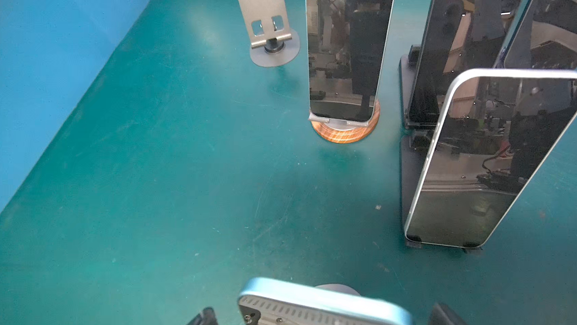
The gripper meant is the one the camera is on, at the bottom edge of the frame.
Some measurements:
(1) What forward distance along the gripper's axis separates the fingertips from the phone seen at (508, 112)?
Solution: 7.8 centimetres
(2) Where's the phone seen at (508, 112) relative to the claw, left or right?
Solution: right
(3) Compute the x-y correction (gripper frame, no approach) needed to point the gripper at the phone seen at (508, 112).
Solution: right: 11.5 centimetres, up: 6.4 centimetres
